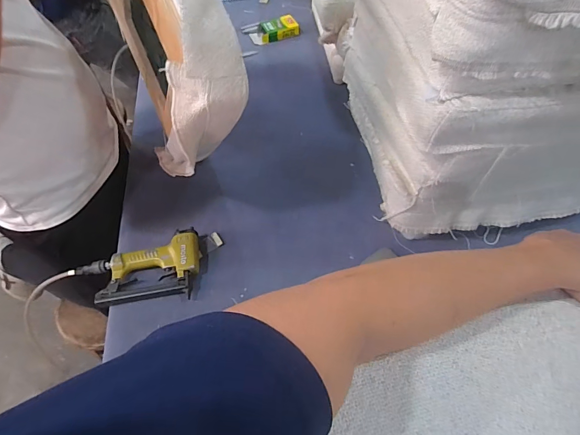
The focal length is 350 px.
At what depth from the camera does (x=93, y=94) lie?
72.7cm

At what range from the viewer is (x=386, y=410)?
265mm

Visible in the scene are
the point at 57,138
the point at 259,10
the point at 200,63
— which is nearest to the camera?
the point at 200,63

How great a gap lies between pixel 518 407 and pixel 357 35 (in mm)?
672

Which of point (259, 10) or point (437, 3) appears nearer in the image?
point (437, 3)

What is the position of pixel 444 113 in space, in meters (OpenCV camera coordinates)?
(0.201, -0.136, 0.462)

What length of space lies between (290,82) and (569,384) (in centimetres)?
92.8

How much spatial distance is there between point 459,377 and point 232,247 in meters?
0.529

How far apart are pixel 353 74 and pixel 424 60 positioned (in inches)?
12.71

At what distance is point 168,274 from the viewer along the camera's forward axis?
697mm

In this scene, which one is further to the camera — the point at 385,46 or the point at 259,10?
the point at 259,10

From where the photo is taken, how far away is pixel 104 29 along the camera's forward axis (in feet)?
4.161

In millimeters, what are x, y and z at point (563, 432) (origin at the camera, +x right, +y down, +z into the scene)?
(209, 165, 271)

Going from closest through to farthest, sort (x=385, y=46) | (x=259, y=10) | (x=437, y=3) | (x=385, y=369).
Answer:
1. (x=385, y=369)
2. (x=437, y=3)
3. (x=385, y=46)
4. (x=259, y=10)

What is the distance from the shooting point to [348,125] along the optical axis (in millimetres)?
932

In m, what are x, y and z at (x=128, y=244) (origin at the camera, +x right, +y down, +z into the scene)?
(-0.349, 0.058, 0.767)

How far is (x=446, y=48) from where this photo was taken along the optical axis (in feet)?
1.329

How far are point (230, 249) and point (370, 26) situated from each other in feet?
1.649

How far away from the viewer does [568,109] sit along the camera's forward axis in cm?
47.7

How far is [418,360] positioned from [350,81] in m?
0.664

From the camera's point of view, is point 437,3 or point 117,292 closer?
point 437,3

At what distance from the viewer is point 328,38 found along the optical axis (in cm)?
95.5

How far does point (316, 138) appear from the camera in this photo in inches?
35.93
